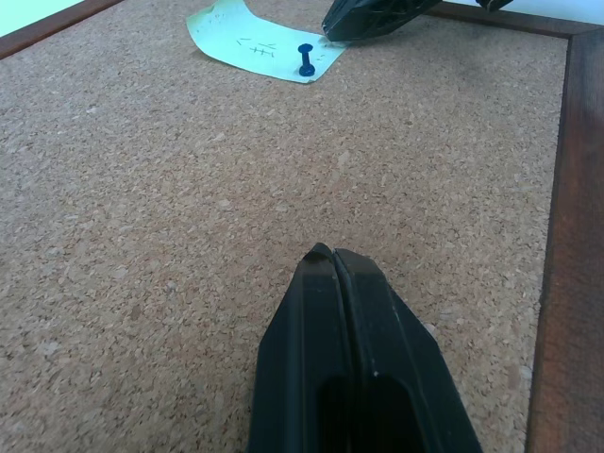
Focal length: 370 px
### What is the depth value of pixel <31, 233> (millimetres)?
116mm from the camera.

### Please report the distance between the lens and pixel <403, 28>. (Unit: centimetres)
Approximately 20.6cm.

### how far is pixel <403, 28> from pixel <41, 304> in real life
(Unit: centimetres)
I'd say 21.3cm.

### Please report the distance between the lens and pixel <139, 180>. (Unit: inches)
Its depth is about 5.1in.

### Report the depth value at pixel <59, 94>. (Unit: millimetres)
Somewhere near 167mm.

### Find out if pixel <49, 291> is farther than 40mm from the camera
yes

